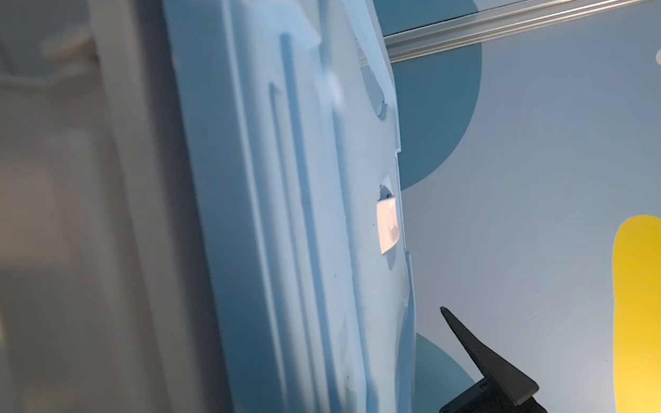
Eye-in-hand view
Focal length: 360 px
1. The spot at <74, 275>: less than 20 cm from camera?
yes
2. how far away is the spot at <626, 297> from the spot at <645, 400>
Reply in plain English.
Just about 15.6 cm.
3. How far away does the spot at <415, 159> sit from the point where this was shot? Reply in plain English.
Around 69.3 cm.
